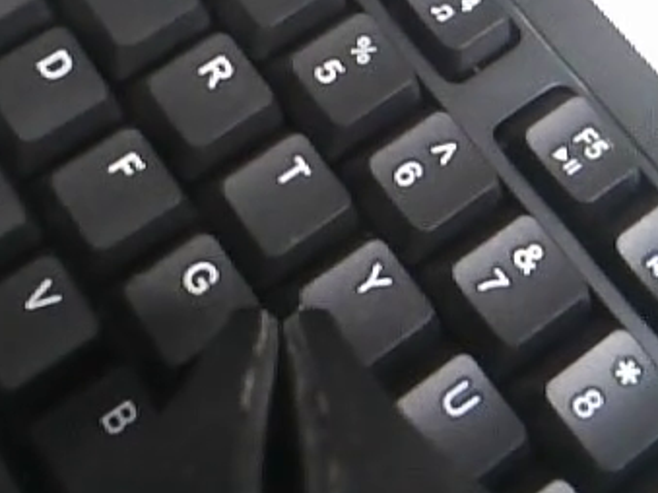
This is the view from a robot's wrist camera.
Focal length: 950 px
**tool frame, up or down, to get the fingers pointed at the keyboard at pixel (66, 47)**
up

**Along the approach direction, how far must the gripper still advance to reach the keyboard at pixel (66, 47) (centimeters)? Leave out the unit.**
3.6

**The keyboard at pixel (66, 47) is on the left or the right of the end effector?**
left

